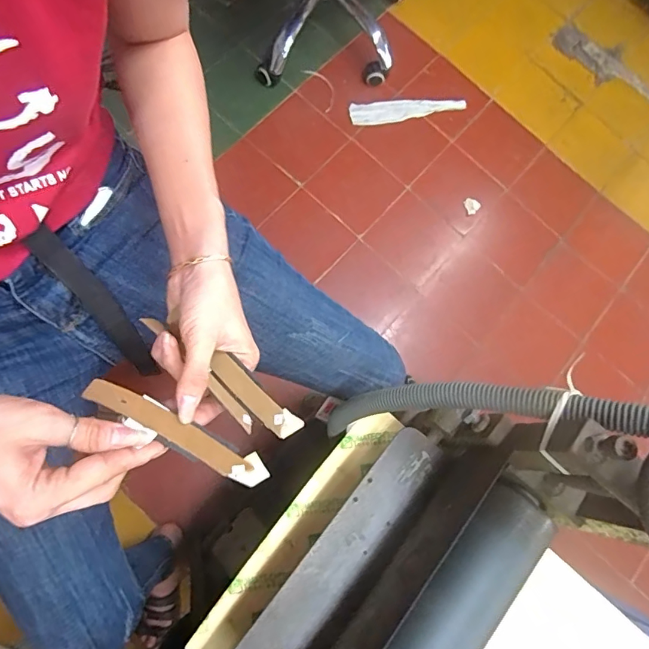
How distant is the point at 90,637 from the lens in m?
0.46

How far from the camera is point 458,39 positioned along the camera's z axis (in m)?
1.36

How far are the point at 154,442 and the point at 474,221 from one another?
108.6 centimetres

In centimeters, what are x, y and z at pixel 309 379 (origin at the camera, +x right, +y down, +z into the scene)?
(-1.8, 6.8, 56.2)

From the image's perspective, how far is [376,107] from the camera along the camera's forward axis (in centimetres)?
123.6

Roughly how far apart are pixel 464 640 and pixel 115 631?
1.206 feet

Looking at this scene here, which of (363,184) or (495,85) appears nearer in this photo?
(363,184)

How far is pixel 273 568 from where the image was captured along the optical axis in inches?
19.46

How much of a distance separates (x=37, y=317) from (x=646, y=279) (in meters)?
1.38

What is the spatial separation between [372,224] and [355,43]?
1.518 feet

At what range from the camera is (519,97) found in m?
1.30

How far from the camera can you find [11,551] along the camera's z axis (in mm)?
426

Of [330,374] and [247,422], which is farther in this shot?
[330,374]

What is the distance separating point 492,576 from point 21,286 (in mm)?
455

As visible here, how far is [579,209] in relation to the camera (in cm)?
126.6

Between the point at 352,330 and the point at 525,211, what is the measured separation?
0.88 meters

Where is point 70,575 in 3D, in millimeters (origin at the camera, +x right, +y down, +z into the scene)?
(-258, 255, 451)

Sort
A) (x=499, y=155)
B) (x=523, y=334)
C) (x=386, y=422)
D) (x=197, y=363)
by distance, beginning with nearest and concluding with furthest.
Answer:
(x=197, y=363) → (x=386, y=422) → (x=523, y=334) → (x=499, y=155)

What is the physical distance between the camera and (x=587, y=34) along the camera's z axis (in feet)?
4.46

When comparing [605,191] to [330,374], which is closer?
[330,374]

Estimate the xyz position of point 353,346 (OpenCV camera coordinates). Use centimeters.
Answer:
(3.5, 2.7, 56.3)

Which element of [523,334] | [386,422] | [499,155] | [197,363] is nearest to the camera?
[197,363]

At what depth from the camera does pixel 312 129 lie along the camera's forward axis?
1.20m
